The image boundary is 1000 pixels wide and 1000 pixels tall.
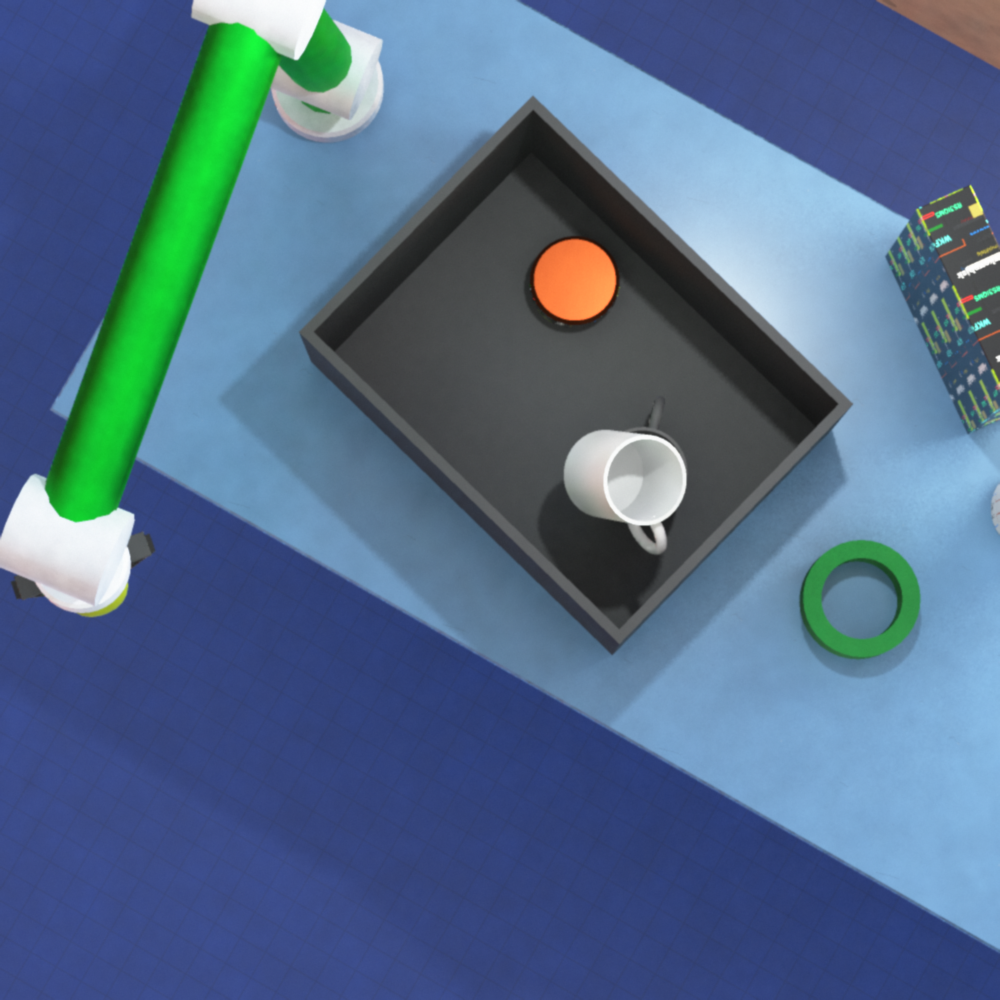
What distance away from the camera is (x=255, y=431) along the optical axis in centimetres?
360.8

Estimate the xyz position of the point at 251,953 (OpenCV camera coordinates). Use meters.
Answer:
(-0.277, 0.505, 4.223)

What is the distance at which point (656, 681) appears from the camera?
358.7cm

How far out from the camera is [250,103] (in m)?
2.98

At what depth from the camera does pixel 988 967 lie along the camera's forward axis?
422.1 centimetres

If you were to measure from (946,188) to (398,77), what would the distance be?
896 millimetres

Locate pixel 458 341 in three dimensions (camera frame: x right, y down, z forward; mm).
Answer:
(-40, -151, 3612)

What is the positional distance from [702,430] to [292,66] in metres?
0.59

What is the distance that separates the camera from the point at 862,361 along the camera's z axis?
361.3 centimetres

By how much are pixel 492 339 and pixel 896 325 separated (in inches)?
15.17

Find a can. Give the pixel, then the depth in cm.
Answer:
[574,282], 358.2 cm

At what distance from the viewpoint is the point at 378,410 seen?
340.0 centimetres

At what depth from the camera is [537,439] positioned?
3604 millimetres

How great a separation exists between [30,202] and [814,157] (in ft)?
2.92

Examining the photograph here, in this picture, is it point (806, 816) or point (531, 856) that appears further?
point (531, 856)

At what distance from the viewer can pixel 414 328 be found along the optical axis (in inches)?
142.26

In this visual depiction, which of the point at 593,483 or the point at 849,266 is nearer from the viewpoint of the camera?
the point at 593,483
